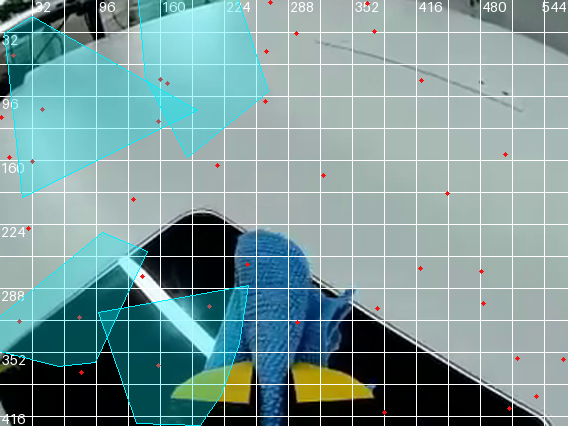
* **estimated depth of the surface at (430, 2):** 148.6 centimeters
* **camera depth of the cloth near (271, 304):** 11.2 centimeters
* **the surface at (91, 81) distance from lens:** 37.8 centimeters
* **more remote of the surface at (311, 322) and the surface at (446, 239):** The surface at (446, 239)
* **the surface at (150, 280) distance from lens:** 15.7 centimeters
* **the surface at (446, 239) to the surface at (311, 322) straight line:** 10.4 centimeters
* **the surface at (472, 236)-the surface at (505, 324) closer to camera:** The surface at (505, 324)
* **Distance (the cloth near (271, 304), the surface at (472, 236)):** 13.4 centimeters
